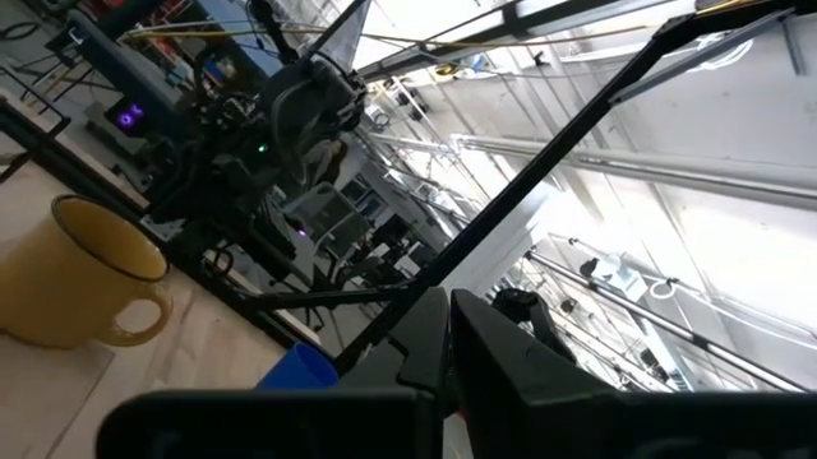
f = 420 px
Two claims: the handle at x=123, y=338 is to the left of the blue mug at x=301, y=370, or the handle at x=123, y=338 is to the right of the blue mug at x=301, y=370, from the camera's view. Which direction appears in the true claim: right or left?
left
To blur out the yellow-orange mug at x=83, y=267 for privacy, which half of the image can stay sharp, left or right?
right
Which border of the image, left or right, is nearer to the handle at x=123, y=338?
left
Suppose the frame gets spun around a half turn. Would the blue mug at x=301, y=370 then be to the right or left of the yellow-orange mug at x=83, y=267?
left
